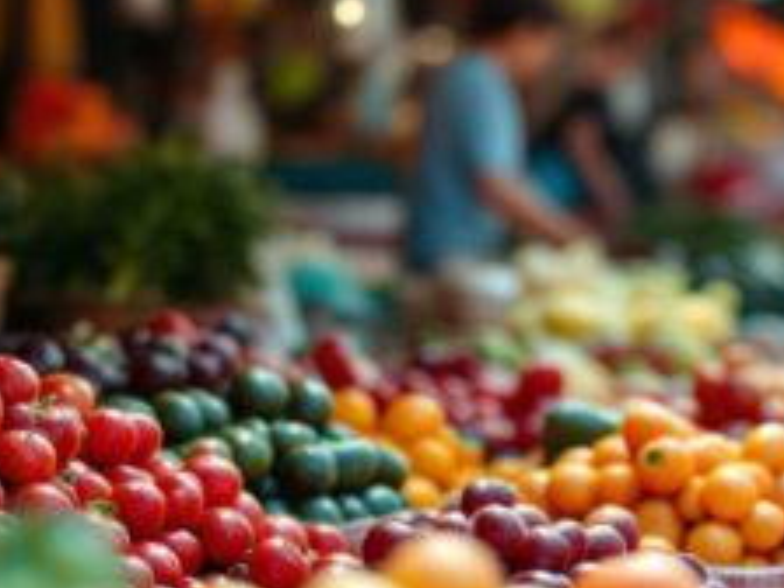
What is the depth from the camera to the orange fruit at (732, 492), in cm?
370.1
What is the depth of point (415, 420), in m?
4.504
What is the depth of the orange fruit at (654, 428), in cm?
390.2
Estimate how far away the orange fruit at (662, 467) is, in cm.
377.5
